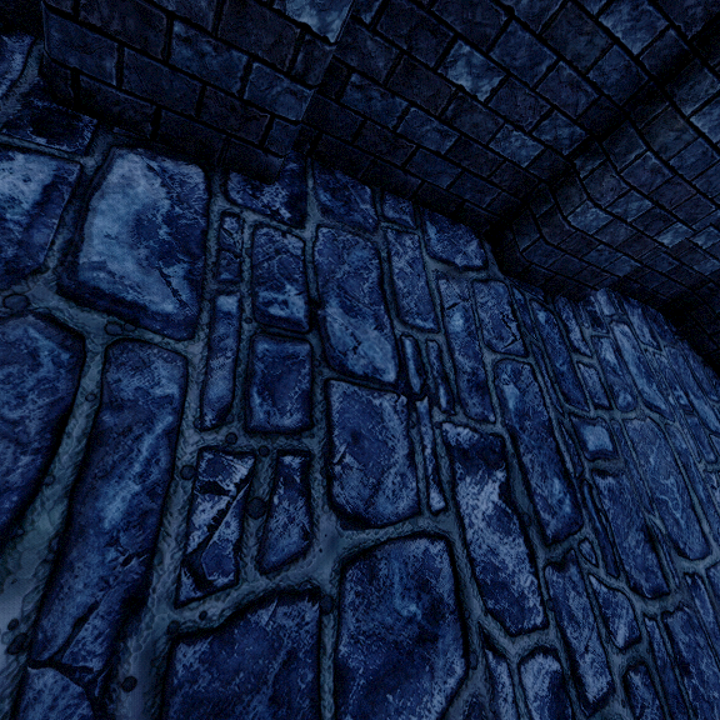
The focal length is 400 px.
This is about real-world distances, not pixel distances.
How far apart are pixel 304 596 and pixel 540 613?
1135 millimetres

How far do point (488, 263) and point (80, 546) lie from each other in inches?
110

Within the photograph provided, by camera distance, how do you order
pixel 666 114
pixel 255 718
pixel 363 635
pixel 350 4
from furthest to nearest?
pixel 666 114 > pixel 350 4 > pixel 363 635 > pixel 255 718

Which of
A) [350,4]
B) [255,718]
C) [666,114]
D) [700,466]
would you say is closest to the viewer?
[255,718]

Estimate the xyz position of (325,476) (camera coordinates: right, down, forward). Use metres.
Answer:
(-0.13, 0.45, 1.57)

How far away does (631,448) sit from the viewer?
9.17 ft

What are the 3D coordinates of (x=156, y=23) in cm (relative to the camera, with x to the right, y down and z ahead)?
(-75, -125, 148)

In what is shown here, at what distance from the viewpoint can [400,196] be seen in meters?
2.74

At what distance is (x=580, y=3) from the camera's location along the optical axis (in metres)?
1.80

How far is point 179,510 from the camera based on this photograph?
1287 millimetres

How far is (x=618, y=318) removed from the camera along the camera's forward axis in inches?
147

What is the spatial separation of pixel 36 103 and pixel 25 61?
0.80 ft

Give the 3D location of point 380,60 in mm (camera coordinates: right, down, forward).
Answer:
(108, -1512, 1973)

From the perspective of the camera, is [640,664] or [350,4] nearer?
[350,4]

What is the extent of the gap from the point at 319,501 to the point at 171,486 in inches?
20.0

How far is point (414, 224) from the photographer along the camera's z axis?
8.78 ft

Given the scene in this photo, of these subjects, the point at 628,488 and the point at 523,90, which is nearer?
the point at 523,90

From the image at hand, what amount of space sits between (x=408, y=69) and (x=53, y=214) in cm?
176

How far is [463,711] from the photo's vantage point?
56.6 inches

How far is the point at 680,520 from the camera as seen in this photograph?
2691 mm

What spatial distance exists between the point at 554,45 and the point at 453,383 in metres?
1.81

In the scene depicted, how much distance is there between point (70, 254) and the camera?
4.82ft
